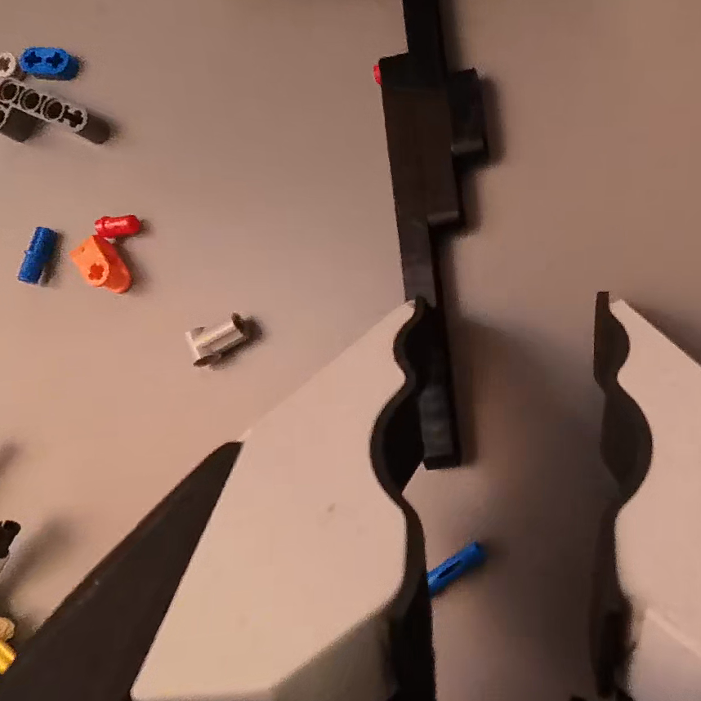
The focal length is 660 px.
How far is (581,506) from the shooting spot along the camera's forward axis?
14.2 cm

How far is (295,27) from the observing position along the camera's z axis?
189 millimetres

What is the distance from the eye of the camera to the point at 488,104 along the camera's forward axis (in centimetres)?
16.4

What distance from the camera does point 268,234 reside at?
18.4cm

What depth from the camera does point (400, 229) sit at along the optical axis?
16.2cm
